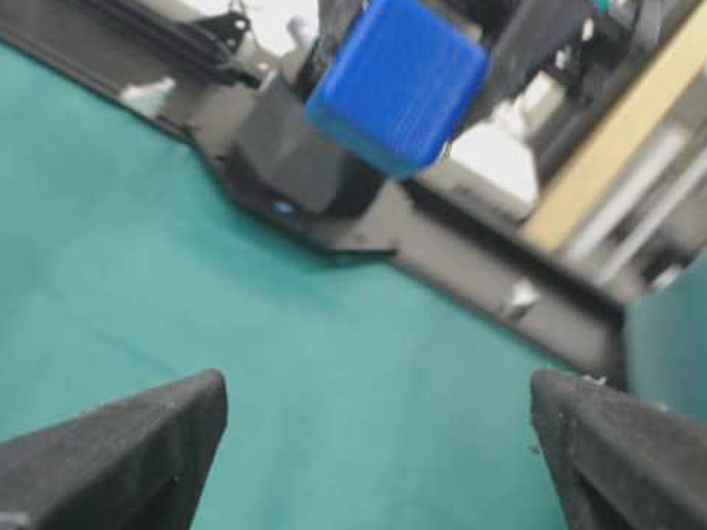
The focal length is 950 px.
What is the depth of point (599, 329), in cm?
90.8
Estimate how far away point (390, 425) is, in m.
0.642
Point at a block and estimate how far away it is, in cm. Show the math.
Pixel: (395, 78)
Edges: (340, 48), (458, 122)
Size in pixels = √((458 - 340)² + (122 - 48)²) = 139 px
Physical size ≈ 4.0 cm
Distance = focal length × physical size / size in pixels = 950 × 4.0 / 139 = 27.3 cm
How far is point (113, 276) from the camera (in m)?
0.584
